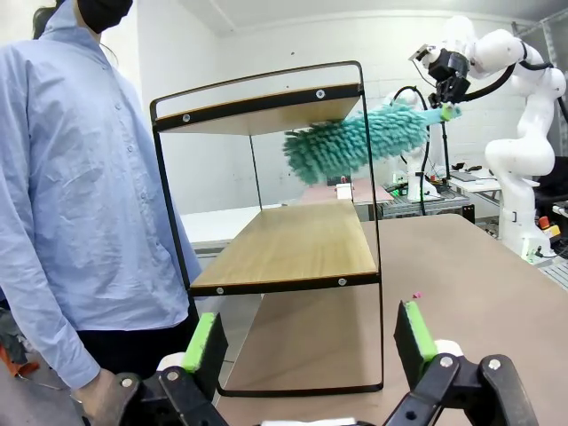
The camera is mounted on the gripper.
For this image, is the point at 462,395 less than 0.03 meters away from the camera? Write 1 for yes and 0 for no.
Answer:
0
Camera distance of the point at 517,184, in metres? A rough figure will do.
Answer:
~0.8 meters
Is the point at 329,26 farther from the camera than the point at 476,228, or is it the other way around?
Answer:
the point at 329,26
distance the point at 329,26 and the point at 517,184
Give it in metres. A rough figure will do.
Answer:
~3.2 meters
